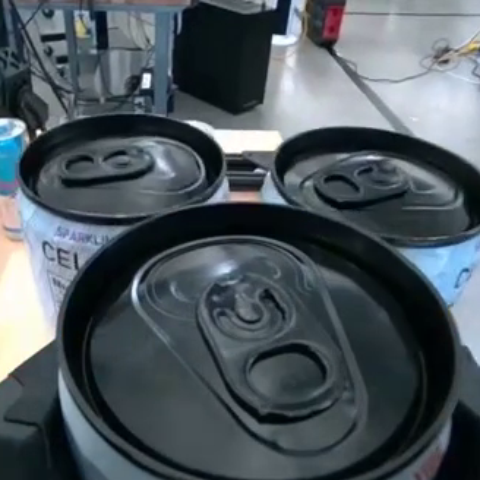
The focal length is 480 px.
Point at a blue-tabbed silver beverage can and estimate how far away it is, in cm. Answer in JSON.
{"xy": [0, 132], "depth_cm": 51.1}
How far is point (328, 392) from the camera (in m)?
0.070
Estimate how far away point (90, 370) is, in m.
0.077
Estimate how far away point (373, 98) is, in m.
3.196
